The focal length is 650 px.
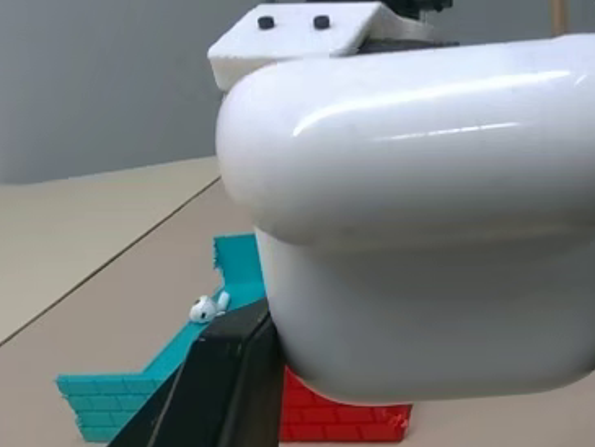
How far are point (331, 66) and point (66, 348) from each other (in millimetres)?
352

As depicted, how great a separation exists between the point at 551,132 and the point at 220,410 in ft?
0.145

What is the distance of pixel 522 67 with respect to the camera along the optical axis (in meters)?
0.066

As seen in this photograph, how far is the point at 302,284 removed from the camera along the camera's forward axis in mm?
82

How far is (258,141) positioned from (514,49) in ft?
0.096

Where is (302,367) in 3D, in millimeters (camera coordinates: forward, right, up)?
(88, 1, -20)

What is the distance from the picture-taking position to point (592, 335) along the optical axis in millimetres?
78

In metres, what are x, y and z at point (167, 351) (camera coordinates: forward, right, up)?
(0.341, -0.068, -0.068)

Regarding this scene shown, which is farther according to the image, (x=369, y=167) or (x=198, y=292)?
(x=198, y=292)

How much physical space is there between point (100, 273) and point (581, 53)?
464 mm

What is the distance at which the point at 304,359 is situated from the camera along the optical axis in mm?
87

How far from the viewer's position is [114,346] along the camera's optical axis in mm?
368

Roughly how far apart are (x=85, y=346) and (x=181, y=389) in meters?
0.330

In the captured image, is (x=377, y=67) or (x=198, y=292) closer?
(x=377, y=67)

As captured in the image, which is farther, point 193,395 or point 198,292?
point 198,292

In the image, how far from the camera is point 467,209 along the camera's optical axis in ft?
0.219

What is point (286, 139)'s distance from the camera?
68mm

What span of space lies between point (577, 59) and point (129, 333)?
348mm

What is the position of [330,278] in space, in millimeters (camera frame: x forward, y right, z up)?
(80, 4, -7)

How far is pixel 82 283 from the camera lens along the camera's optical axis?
48.4 centimetres

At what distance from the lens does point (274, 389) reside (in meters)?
0.088
